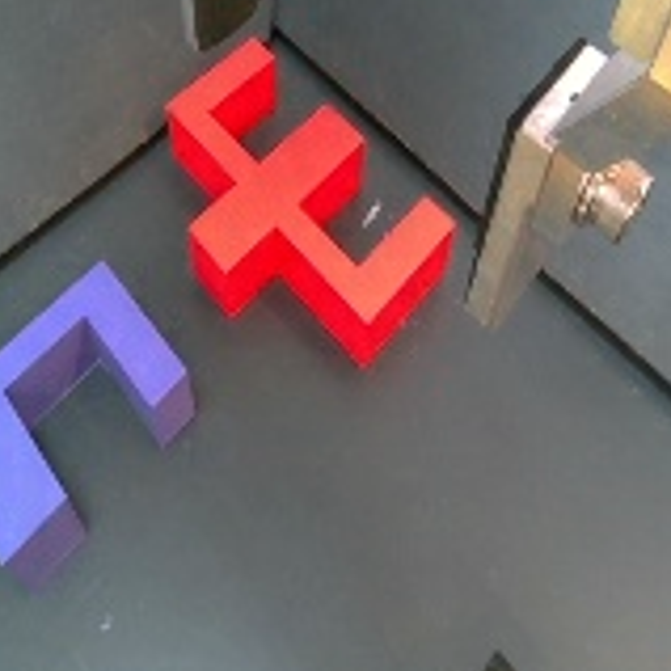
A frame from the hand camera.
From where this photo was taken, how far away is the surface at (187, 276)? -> 13.8 inches
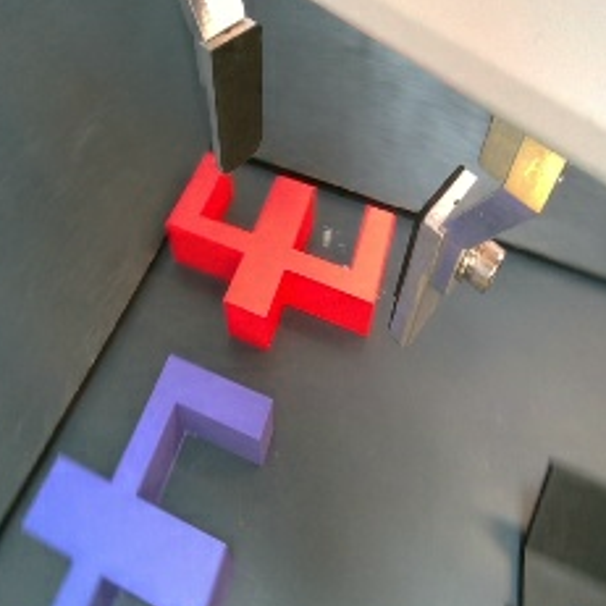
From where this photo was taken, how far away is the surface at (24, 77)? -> 10.0 inches
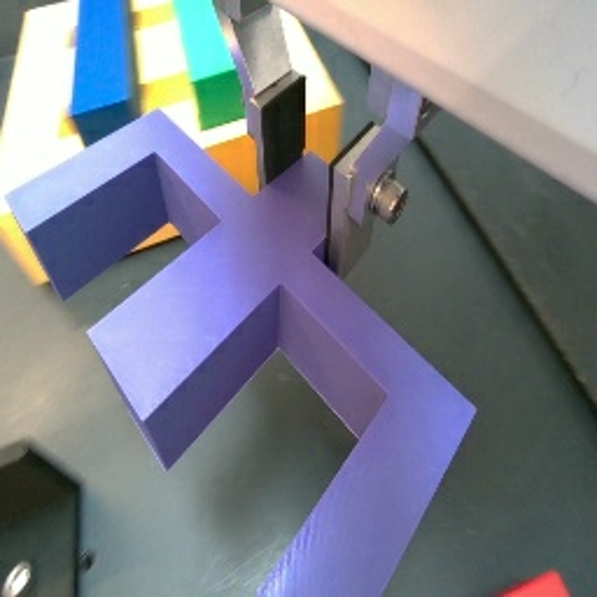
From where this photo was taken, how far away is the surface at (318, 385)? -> 5.2 inches
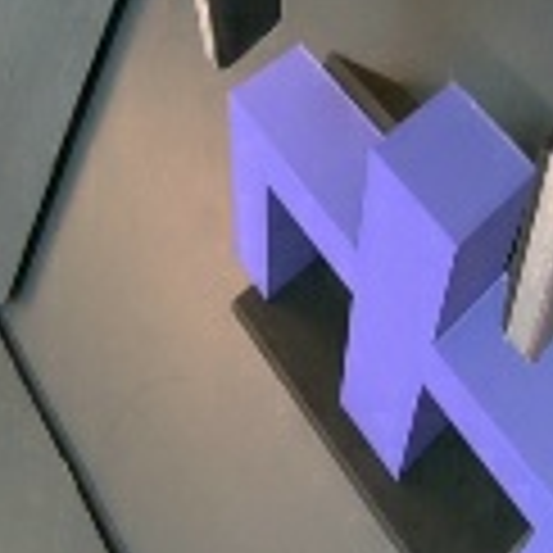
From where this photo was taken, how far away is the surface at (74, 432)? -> 15.6 inches
